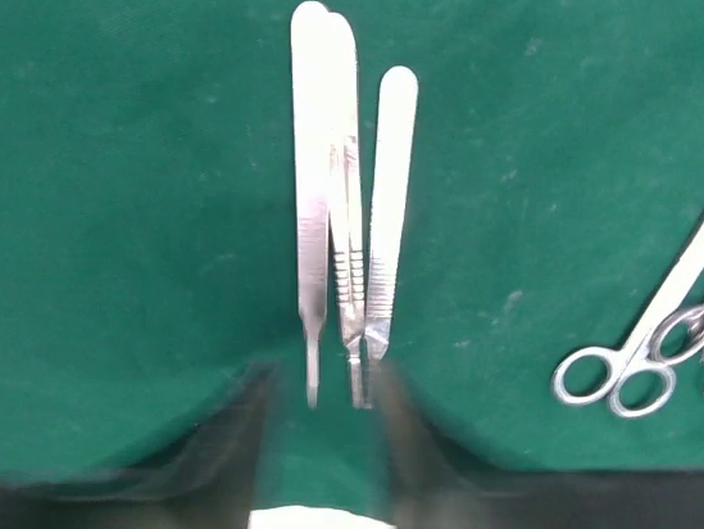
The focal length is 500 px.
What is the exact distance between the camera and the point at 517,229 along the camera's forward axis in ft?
0.576

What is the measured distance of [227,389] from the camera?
18.9cm

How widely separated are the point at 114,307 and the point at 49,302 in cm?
2.1

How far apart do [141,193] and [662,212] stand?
0.179 m

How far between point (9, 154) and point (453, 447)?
0.147 metres

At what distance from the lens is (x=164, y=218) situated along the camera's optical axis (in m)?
0.159

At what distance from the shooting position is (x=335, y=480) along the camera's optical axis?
0.218m

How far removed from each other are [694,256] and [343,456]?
0.161 metres

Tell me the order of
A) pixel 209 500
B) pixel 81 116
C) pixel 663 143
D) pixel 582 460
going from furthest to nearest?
pixel 582 460, pixel 663 143, pixel 81 116, pixel 209 500

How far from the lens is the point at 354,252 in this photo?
0.561 feet

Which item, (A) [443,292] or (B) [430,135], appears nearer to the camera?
(B) [430,135]

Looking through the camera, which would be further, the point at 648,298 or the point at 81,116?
the point at 648,298

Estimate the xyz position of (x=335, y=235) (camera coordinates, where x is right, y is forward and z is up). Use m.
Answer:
(-0.006, 0.168, 0.010)

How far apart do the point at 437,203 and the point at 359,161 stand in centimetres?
3.0

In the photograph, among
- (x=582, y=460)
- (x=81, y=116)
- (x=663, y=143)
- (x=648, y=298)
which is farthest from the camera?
(x=582, y=460)

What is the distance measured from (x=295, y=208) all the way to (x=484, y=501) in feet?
0.452

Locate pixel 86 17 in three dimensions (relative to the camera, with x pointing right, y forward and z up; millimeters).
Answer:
(-70, 133, 65)

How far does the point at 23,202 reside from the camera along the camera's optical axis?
0.498 ft

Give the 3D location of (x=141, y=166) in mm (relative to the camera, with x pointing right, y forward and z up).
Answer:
(-63, 151, 30)

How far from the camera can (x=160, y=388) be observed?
186mm

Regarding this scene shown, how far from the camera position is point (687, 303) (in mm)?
198

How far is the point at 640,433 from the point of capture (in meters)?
0.228

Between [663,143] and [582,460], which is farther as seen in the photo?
[582,460]
